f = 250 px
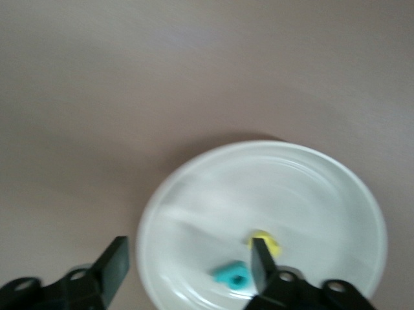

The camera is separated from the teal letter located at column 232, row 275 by 225 mm.
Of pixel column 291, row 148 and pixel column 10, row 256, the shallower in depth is pixel column 291, row 148.
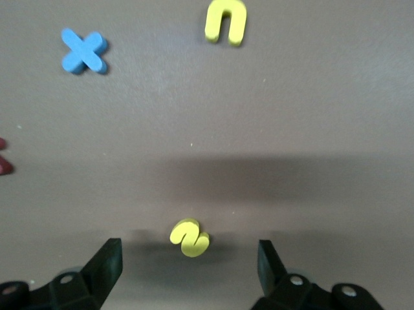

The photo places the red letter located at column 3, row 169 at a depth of 162 mm.
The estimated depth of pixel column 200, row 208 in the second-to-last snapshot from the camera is 213 mm.
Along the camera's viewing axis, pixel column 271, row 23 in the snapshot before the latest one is 183 mm out.
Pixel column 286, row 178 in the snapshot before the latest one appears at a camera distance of 204 mm.
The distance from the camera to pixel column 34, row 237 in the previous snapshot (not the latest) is 234 mm.
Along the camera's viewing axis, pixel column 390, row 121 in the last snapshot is 161 mm out.
